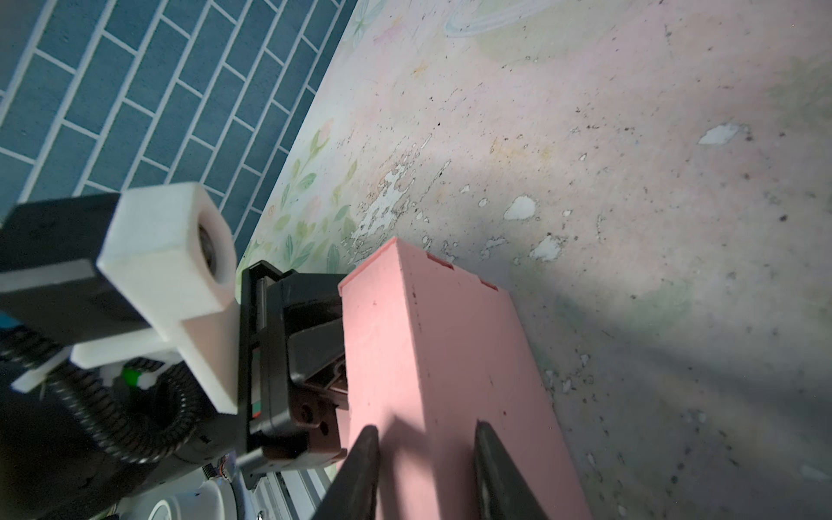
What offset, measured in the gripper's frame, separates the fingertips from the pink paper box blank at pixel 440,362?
1 centimeter to the right / 1 centimeter up / 2 centimeters forward
